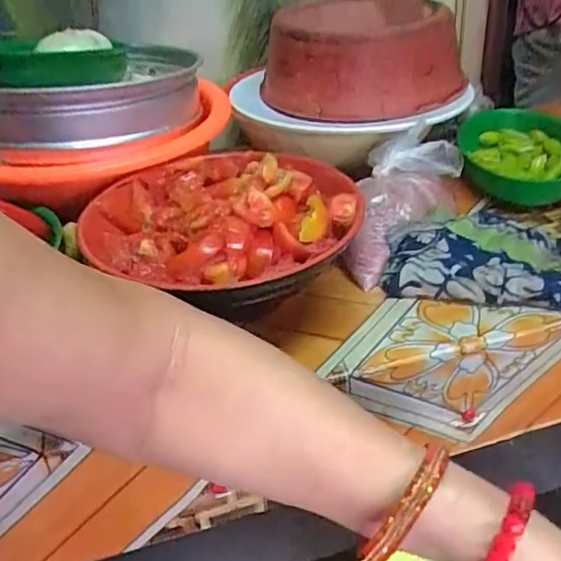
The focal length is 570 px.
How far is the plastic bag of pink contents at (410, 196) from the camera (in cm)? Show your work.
Edge pixels: (343, 257), (458, 150)
Actual size ≈ 13.5 cm
Apparent size = √((458 - 343)² + (257 - 150)²) = 157 px
Distance from the camera = focal length × actual size / apparent size = 570 × 13.5 / 157 = 49.0 cm
